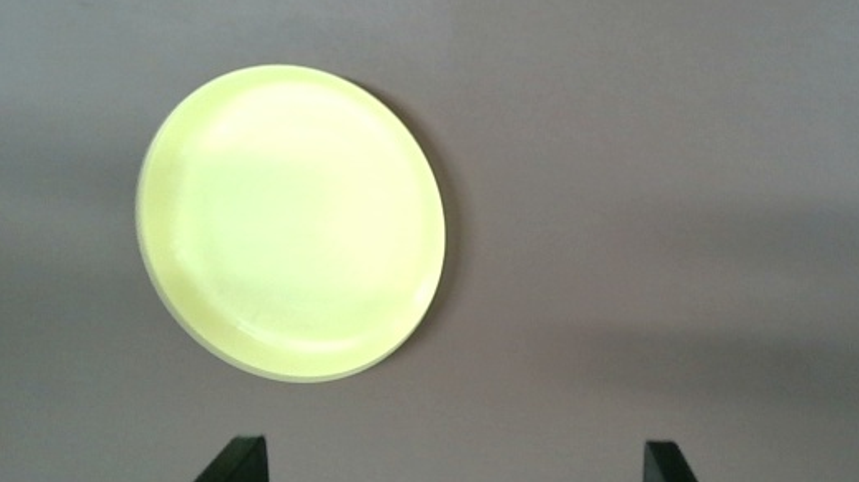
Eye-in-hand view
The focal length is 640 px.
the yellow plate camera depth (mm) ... 381
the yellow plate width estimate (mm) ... 184
